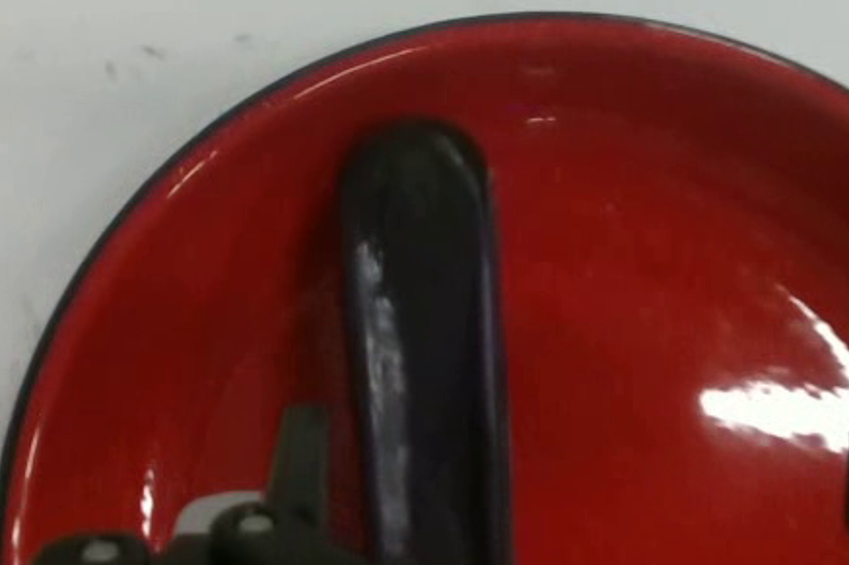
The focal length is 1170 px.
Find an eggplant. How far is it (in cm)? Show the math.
Position in the image: (420, 329)
Edges: (352, 370), (495, 358)
Span in pixels = √((495 − 352)² + (370 − 358)²) = 144 px
Physical span ≈ 3.3 cm
Depth = focal length × physical span ÷ span in pixels = 1170 × 3.3 ÷ 144 = 26.8 cm
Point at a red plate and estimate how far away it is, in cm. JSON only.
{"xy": [698, 212], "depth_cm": 30.6}
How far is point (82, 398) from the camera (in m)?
0.266
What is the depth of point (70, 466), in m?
0.262
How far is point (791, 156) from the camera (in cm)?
29.7
